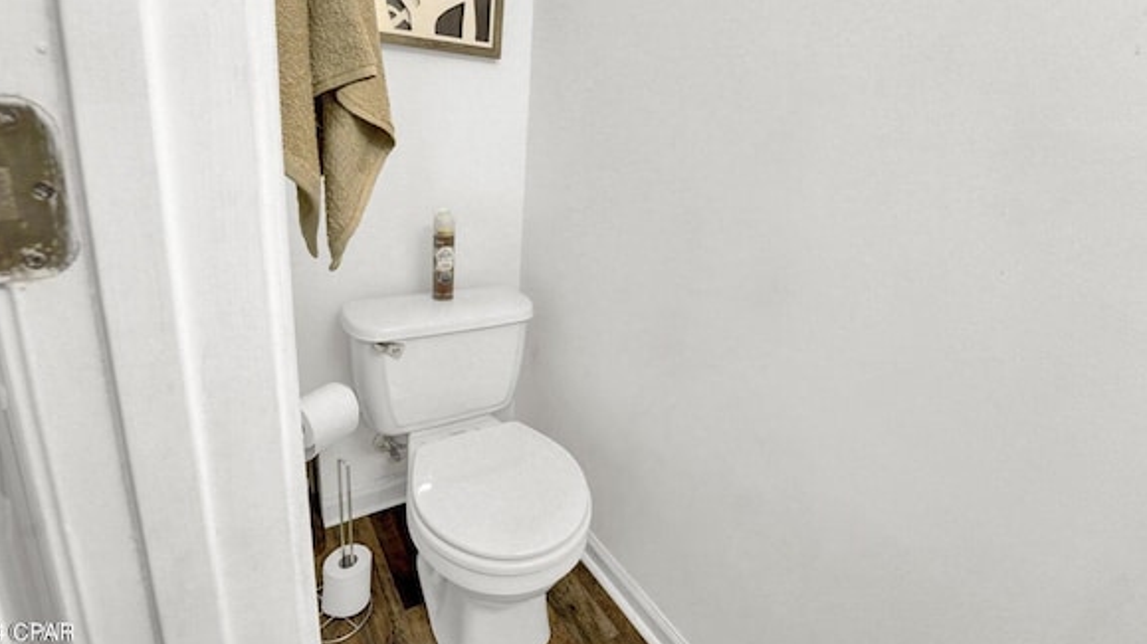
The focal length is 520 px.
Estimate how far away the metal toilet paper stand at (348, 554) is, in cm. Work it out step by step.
Opposite edges: (344, 460), (336, 642)
Physical size ≈ 41.4 cm
Apparent size = √((344 - 336)² + (642 - 460)²) = 182 px
Distance from the camera = focal length · physical size / apparent size = 520 · 41.4 / 182 = 118.3 cm
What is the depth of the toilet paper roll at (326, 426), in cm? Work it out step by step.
Opposite edges: (349, 386), (306, 460)
Physical size ≈ 14.9 cm
Apparent size = √((349 - 306)² + (460 - 386)²) = 86 px
Distance from the camera = focal length · physical size / apparent size = 520 · 14.9 / 86 = 90.1 cm
